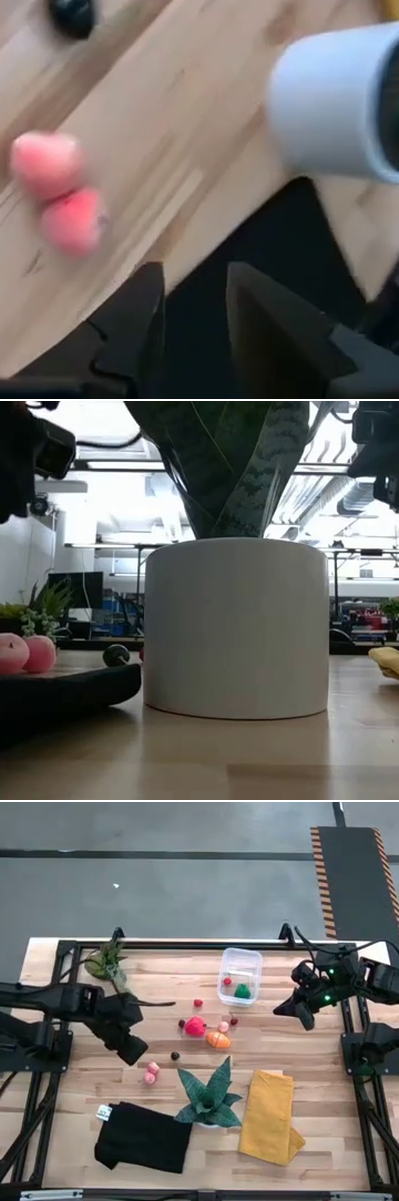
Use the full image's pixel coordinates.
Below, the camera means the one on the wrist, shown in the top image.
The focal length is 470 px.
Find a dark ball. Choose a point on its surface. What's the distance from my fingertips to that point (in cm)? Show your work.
Where the fingertips would meet: at (203, 286), depth: about 11.0 cm
Dark ball: at (72, 8), depth: about 20.8 cm
Ahead = object depth - fingertip depth = 20.8 - 11.0 = 9.8 cm
Right of the fingertips: about -4.9 cm
Down from the fingertips: about -10.7 cm
Distance = sqrt(ahead^2 + right^2 + down^2) = sqrt(9.8^2 + (-4.9)^2 + (-10.7)^2) = 15.3 cm
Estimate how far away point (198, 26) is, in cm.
26.6
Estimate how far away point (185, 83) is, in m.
0.269
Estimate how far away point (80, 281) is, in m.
0.253
